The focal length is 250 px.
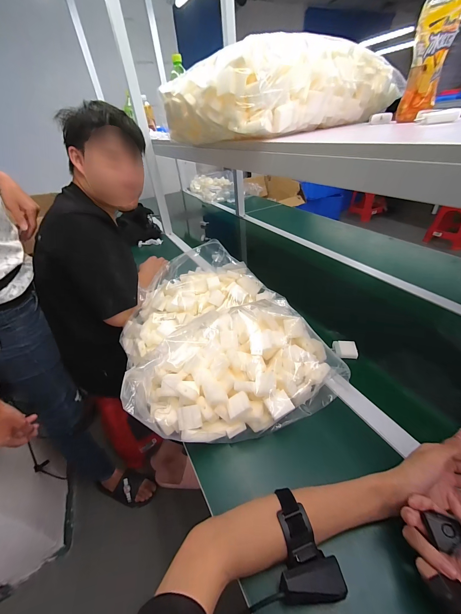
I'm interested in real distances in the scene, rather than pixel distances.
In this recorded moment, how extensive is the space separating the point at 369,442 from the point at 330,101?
2.264ft

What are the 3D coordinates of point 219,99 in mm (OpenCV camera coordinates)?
(-20, -392, 473)

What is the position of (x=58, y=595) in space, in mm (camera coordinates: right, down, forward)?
(-585, 983, 853)

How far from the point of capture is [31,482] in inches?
32.43

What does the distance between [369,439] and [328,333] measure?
1.129 m

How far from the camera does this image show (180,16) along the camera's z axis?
1828 mm

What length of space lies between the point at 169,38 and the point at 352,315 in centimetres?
237.6

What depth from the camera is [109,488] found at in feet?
3.237

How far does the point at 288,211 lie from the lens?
1566mm

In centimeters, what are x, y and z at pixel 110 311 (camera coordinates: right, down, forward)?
(-33.1, 1.2, 69.0)

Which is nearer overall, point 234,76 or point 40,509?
point 234,76

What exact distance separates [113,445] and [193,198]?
1.811m

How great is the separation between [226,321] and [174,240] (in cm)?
81.6

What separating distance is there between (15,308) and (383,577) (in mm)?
866

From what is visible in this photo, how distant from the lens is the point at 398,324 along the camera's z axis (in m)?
1.008

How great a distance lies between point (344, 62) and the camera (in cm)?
51.3

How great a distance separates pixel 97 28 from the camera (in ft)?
4.504

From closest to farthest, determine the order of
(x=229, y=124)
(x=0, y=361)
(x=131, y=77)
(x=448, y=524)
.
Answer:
1. (x=448, y=524)
2. (x=229, y=124)
3. (x=0, y=361)
4. (x=131, y=77)

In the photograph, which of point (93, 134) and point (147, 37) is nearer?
point (93, 134)

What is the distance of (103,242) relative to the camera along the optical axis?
2.115 feet

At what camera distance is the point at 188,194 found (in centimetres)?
204.3

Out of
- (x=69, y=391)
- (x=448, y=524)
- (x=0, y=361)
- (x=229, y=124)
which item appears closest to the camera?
(x=448, y=524)
